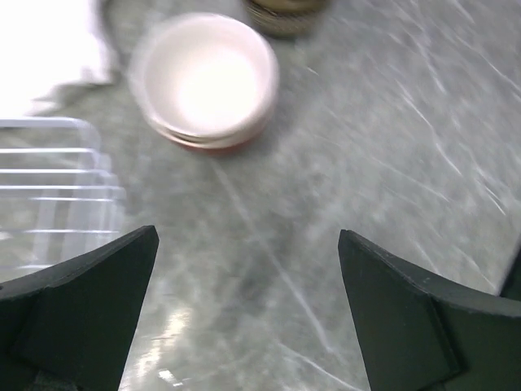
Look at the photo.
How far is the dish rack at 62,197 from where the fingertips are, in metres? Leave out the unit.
0.250
